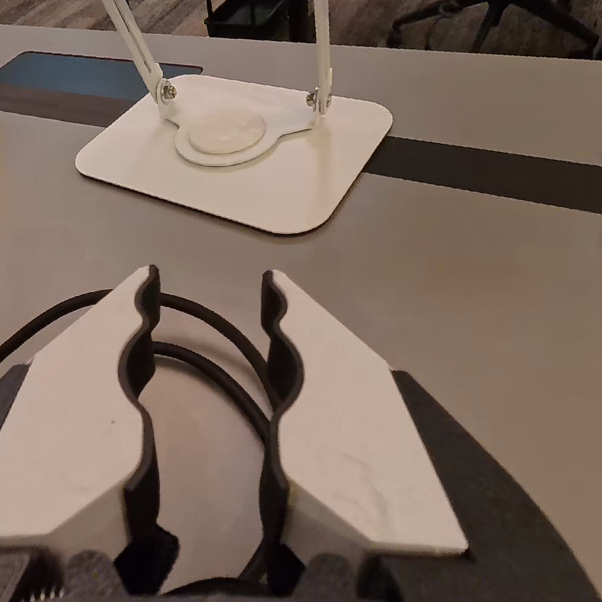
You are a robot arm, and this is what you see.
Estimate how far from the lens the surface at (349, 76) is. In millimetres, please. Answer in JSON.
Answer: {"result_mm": 439}
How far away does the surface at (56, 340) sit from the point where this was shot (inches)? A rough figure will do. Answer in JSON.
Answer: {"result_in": 4}
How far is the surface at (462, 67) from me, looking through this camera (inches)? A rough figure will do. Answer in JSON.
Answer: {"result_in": 17}
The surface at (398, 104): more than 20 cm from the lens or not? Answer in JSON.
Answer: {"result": true}
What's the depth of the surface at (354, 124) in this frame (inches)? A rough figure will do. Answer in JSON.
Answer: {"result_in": 15}
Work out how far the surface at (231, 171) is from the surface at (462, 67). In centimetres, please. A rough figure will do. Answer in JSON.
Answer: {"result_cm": 23}
